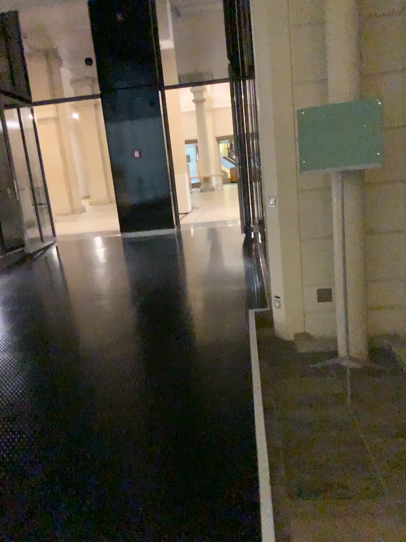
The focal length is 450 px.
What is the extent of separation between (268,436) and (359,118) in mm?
1951

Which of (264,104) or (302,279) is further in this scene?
(302,279)

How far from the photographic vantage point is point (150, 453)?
2410 millimetres

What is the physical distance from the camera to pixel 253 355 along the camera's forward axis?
3066mm

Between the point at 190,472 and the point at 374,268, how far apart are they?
91.5 inches

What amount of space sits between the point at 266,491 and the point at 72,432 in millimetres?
1218

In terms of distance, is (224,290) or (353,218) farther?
(224,290)

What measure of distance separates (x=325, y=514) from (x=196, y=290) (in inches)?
120

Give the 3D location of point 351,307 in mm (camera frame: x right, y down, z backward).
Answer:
(1149, 293, -3510)

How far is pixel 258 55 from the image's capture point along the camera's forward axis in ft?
11.3

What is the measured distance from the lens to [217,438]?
248cm

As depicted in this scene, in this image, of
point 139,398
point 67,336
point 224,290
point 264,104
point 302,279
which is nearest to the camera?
point 139,398

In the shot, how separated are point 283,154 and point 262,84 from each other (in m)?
0.55

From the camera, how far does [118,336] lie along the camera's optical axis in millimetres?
3953

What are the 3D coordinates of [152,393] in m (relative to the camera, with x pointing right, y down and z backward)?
(-0.34, 0.83, -3.00)

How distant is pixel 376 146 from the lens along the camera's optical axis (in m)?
2.72

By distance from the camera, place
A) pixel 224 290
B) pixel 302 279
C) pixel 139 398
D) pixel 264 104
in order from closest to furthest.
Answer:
1. pixel 139 398
2. pixel 264 104
3. pixel 302 279
4. pixel 224 290

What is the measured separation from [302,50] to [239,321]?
2224 millimetres

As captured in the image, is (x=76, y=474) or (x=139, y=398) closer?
(x=76, y=474)

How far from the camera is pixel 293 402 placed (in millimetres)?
2881

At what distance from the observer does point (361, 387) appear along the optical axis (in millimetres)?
2980

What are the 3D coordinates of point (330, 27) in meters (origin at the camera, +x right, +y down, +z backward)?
(0.81, -1.55, -2.89)

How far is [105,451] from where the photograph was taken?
2457 millimetres
